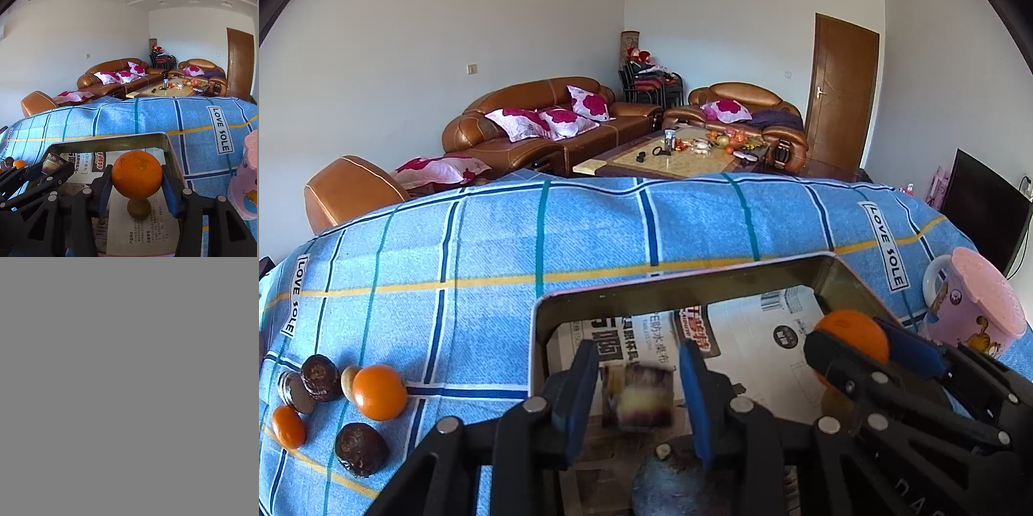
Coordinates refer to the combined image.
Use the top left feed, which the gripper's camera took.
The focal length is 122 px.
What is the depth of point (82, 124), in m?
0.226
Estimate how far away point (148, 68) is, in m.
3.104
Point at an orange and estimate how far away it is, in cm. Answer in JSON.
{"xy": [137, 174], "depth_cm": 9.1}
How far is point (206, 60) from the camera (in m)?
2.519
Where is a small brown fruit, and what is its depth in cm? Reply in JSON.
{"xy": [139, 208], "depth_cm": 11.2}
